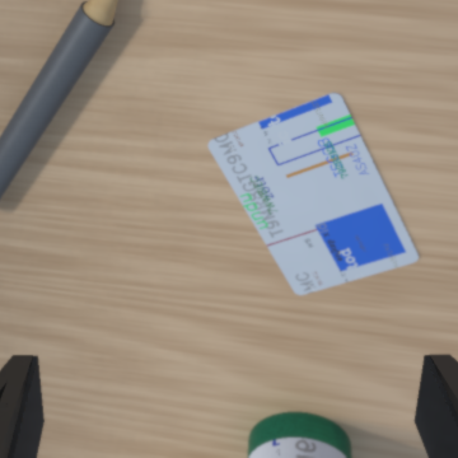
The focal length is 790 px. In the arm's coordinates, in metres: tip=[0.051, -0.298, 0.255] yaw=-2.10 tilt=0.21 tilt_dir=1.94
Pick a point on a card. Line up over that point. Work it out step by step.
Card: at (314, 195)
Where the gripper would land: (260, 36)
Gap right in the image ≈ 0.024 m
Gap up in the image ≈ -0.066 m
Image right, in the arm's axes = (cos(yaw), sin(yaw)) = (cos(-2.10), sin(-2.10)) = (-0.505, -0.863)
Image up, in the arm's axes = (-sin(yaw), cos(yaw)) = (0.863, -0.505)
Move = gap right × image right + gap up × image up = 0.024 × (-0.505, -0.863) + (-0.066) × (0.863, -0.505) = (-0.069, 0.013) m
Goal = tip + move = (0.051, -0.298) + (-0.069, 0.013) = (-0.018, -0.285) m
Distance to move = √((-0.069)² + 0.013²) = 0.070 m
Lined up already (within 0.02 m)? 0.070 ≥ 0.02, so no
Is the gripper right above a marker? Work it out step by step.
Marker: at (42, 102)
Where the gripper would land: (260, 36)
Gap right in the image ≈ -0.078 m
Gap up in the image ≈ -0.023 m
Image right, in the arm's axes = (cos(yaw), sin(yaw)) = (cos(-2.10), sin(-2.10)) = (-0.505, -0.863)
Image up, in the arm's axes = (-sin(yaw), cos(yaw)) = (0.863, -0.505)
Move = gap right × image right + gap up × image up = -0.078 × (-0.505, -0.863) + (-0.023) × (0.863, -0.505) = (0.020, 0.079) m
Goal = tip + move = (0.051, -0.298) + (0.020, 0.079) = (0.071, -0.219) m
Distance to move = √(0.020² + 0.079²) = 0.081 m
Lined up (within 0.02 m)? 0.081 ≥ 0.02, so no
